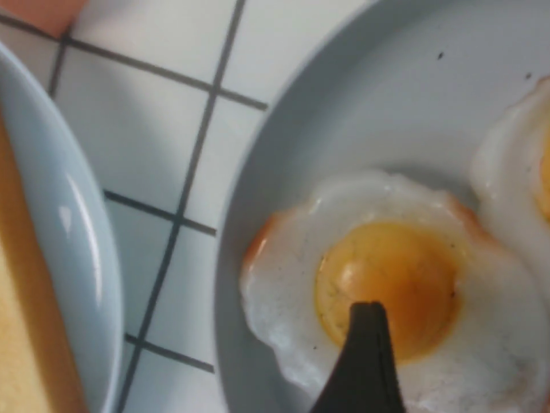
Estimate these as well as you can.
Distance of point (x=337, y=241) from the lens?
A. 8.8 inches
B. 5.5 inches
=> B. 5.5 inches
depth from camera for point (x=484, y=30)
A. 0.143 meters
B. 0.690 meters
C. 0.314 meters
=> A. 0.143 meters
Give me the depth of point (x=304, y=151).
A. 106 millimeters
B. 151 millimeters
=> B. 151 millimeters
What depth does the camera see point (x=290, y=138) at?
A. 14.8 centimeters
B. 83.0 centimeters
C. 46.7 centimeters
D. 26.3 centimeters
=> A. 14.8 centimeters
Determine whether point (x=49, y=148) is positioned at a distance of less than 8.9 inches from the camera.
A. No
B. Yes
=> B. Yes
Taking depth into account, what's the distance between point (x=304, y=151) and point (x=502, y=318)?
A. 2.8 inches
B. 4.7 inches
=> A. 2.8 inches
